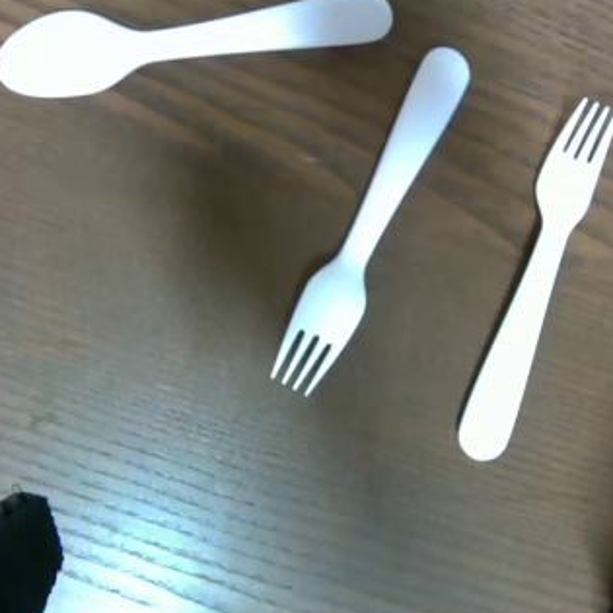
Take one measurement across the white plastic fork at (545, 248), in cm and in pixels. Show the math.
Physical size: about 16.9 cm
Opposite edges: (477, 460), (592, 103)
Size in pixels = sqrt((592 - 477)^2 + (460 - 103)^2) = 375 px
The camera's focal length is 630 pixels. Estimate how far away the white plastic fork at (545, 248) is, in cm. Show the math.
Distance = focal length * physical size / size in pixels = 630 * 16.9 / 375 = 28.4 cm
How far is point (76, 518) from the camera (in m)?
0.24
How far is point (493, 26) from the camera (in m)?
0.28
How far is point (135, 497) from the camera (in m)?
0.25
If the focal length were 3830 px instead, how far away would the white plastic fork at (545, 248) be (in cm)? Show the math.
Distance = focal length * physical size / size in pixels = 3830 * 16.9 / 375 = 172.6 cm
